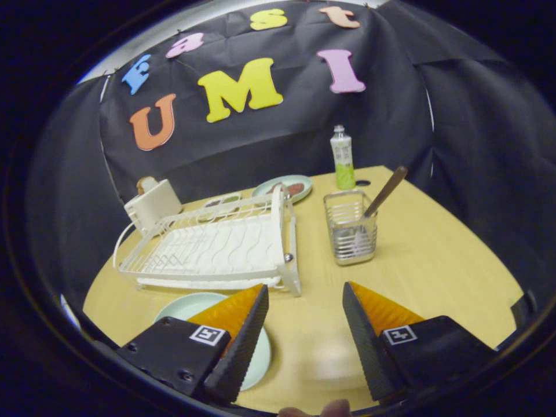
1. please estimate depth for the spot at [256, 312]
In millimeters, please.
104 millimeters
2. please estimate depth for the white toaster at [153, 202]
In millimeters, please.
569 millimeters
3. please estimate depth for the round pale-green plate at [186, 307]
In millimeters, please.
257 millimeters
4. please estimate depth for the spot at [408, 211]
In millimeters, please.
365 millimeters
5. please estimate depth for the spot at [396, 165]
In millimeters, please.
774 millimeters
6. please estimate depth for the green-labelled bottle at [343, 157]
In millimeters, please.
490 millimeters
